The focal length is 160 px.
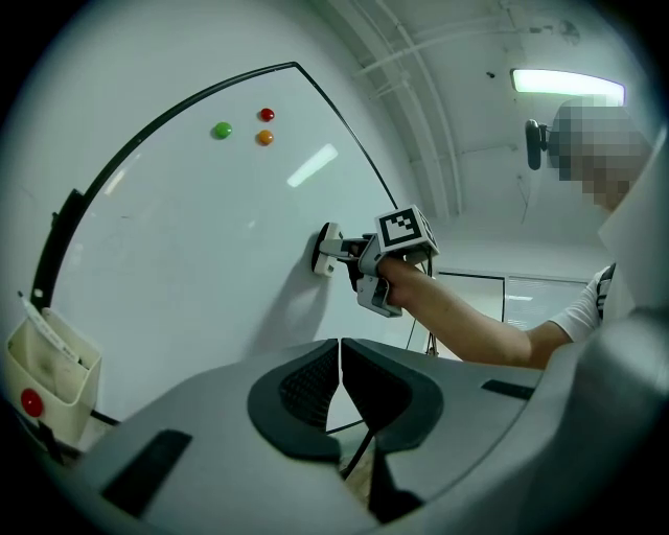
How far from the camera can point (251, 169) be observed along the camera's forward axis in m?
0.235

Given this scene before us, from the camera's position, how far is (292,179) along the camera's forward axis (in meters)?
0.293

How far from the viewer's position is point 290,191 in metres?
0.292

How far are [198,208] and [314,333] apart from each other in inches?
13.02

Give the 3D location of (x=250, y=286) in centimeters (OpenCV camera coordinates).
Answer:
(-14.6, 4.0, 24.7)

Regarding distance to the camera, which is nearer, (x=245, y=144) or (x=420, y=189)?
(x=245, y=144)

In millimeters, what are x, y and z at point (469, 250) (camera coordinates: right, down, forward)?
(1891, -189, 1840)

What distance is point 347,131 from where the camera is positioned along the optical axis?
0.401 metres

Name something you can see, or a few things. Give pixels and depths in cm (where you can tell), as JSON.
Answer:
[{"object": "eraser", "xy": [332, 233], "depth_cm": 31.3}, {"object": "whiteboard", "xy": [188, 272]}]

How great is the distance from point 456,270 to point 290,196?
7.669ft

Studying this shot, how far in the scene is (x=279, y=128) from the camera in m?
0.259

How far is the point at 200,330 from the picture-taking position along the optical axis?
187 millimetres

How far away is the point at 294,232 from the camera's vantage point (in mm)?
304

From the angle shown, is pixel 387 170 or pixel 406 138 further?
pixel 406 138

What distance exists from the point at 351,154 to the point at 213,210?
1.329ft

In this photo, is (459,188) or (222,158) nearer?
(222,158)

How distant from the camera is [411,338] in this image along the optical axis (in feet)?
2.826

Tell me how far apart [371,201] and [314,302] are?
0.367 metres
